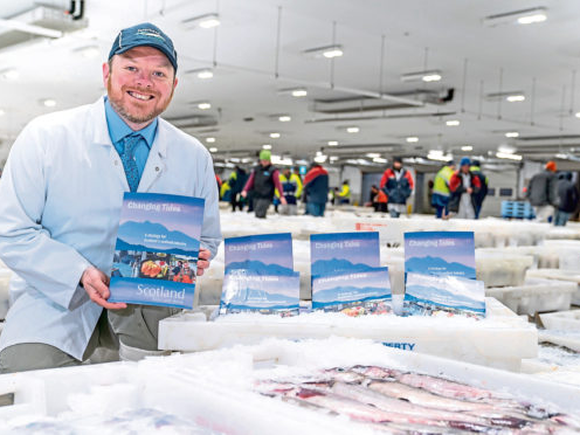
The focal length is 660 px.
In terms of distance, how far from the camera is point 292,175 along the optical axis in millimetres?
18274

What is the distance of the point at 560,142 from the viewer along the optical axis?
71.2ft

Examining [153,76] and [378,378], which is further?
[153,76]

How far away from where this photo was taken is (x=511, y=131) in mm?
21194

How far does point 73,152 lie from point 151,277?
1.56 ft

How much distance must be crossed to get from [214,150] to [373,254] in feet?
104

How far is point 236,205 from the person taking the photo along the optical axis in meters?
18.3

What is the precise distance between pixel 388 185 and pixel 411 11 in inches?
197

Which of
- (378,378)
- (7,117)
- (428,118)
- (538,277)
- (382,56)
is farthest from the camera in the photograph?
(7,117)

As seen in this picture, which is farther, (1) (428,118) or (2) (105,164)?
(1) (428,118)

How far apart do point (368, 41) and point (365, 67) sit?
6.24 feet

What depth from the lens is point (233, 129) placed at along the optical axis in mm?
23477

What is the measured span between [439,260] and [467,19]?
782 centimetres

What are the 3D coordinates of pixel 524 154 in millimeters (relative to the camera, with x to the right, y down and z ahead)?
(10344, -2761, 28681)

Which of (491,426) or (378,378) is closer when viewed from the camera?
(491,426)

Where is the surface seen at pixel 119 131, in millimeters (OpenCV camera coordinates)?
(-475, -240, 1856)

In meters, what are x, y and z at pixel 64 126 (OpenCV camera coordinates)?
(-0.62, -0.25, 1.82)

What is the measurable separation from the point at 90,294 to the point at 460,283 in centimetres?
102

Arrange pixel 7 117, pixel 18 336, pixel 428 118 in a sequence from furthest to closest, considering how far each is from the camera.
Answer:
1. pixel 7 117
2. pixel 428 118
3. pixel 18 336

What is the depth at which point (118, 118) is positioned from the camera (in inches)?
73.3

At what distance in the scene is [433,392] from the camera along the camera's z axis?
1.17 meters

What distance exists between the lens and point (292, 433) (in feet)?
3.09

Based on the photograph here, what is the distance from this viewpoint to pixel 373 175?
39.2 meters
